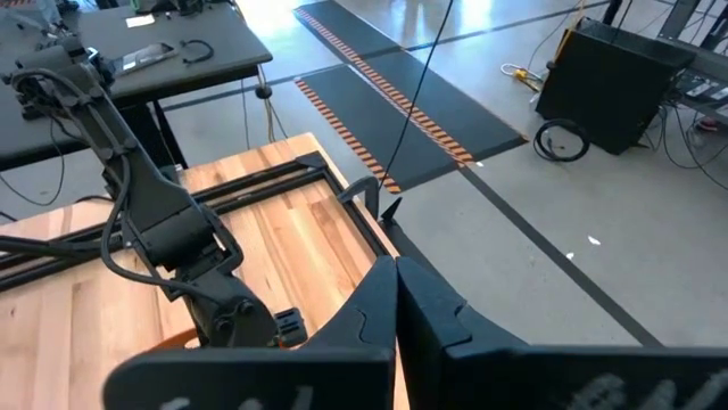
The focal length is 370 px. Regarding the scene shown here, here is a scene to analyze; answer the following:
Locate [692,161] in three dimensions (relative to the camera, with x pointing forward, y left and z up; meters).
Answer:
(2.287, -2.074, 0.288)

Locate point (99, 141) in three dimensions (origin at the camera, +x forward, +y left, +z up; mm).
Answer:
(368, 261, 66)

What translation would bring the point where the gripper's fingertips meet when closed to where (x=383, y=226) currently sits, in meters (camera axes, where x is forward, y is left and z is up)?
(1.024, -0.063, -0.038)

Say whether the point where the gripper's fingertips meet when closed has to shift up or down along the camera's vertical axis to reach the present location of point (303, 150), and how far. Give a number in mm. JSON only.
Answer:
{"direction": "up", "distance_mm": 161}

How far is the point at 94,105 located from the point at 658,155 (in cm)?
292.0

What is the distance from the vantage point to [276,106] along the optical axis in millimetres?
2707

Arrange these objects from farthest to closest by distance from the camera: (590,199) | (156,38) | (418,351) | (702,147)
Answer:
(702,147) > (590,199) > (156,38) > (418,351)

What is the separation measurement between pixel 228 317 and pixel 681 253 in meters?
2.266

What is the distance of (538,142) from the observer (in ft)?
7.472

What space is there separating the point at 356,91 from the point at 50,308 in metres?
2.505

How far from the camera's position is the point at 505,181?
85.34 inches

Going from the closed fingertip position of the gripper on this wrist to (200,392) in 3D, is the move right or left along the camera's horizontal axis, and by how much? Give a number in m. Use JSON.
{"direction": "left", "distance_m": 0.026}

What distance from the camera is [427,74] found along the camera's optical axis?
3.052 m

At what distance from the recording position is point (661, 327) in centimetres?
155.6

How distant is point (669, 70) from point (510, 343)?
2.556 metres

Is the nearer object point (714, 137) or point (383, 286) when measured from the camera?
point (383, 286)

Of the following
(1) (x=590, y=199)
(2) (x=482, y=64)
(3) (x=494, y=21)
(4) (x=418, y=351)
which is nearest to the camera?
(4) (x=418, y=351)

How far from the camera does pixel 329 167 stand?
2.872ft

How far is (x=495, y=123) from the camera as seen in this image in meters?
2.574

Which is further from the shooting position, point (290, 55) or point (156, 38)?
point (290, 55)

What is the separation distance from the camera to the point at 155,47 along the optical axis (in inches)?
40.76

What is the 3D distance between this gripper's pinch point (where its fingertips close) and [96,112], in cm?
39.9

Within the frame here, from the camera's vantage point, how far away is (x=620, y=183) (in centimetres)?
214.9

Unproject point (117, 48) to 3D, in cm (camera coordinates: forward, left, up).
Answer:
(107.2, 70.8, 46.4)

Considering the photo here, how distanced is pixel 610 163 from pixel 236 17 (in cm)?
225.8

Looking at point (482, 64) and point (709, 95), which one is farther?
point (482, 64)

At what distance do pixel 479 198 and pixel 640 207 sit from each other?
34.83 inches
